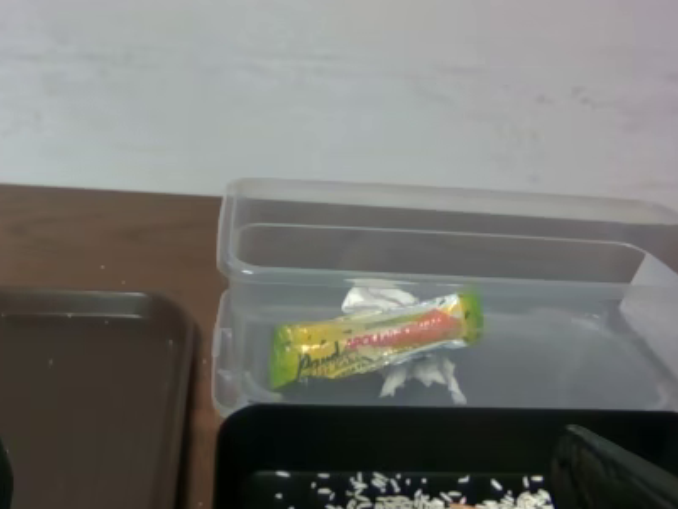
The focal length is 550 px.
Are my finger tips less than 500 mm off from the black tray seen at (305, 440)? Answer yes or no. Yes.
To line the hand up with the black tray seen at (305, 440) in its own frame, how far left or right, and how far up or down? Right: 18 mm; down: 128 mm.
